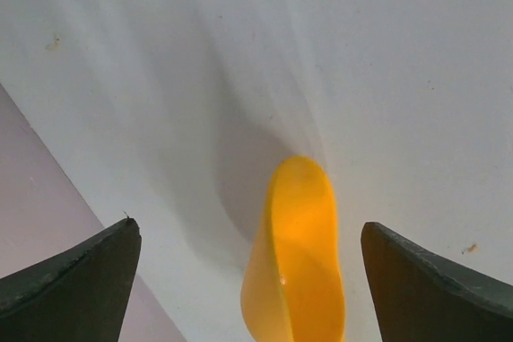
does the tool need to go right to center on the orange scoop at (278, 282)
Yep
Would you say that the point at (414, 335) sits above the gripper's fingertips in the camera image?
Nope
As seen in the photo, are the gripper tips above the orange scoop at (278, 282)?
Yep
